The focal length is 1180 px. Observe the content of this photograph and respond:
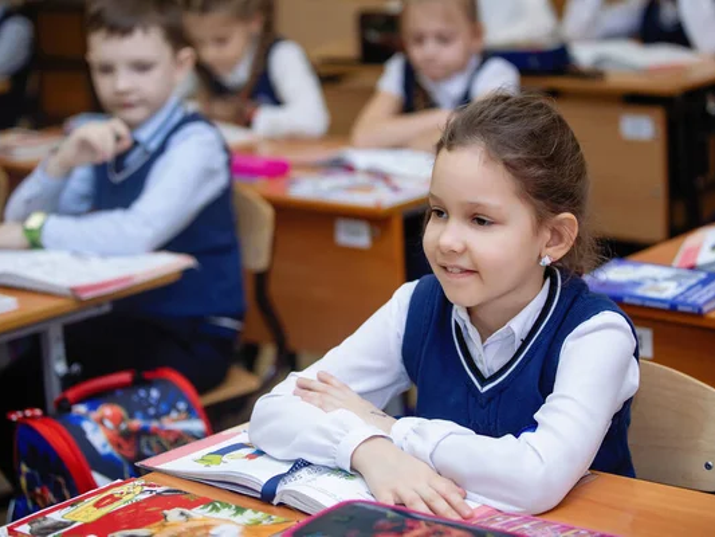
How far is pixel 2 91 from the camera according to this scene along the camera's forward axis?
590cm

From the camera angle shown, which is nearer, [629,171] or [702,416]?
[702,416]

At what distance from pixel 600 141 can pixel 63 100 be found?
4741 mm

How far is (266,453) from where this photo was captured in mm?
1539

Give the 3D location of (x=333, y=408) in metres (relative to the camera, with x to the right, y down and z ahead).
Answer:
(-0.03, 0.18, 1.56)

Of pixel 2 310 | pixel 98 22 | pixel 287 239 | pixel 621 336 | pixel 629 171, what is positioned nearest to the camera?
pixel 621 336

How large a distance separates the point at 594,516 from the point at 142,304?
1.55m

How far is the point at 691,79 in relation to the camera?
4.35 metres

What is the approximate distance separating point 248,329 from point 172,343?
0.99 meters

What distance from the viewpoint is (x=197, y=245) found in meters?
2.78

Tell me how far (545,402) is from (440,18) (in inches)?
92.4

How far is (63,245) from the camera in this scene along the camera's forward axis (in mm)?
2641

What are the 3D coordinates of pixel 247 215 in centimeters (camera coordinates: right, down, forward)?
(-27, -13, 290)

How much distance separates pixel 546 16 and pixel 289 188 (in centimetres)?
305

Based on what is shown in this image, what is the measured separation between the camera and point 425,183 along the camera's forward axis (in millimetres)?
3208

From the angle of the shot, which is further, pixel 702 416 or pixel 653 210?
pixel 653 210

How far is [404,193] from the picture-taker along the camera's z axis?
3082 millimetres

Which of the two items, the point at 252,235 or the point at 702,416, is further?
the point at 252,235

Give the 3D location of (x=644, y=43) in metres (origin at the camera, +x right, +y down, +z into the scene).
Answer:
(1.36, -1.07, 5.61)

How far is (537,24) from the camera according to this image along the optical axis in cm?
584

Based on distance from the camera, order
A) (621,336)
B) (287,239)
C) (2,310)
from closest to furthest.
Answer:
(621,336) → (2,310) → (287,239)

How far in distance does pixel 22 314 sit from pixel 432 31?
1.93 m

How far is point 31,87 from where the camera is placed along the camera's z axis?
8.32m
